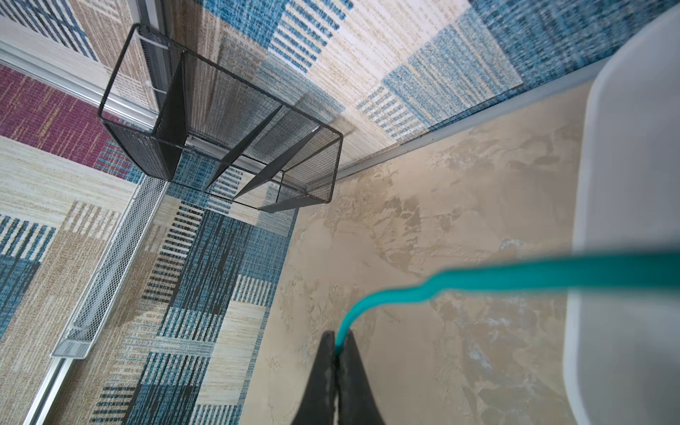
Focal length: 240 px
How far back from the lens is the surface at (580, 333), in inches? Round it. 5
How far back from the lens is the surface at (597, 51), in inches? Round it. 9
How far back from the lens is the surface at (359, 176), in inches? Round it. 20
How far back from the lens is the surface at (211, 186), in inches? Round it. 27
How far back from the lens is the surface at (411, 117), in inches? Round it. 15
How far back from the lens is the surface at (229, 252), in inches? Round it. 28
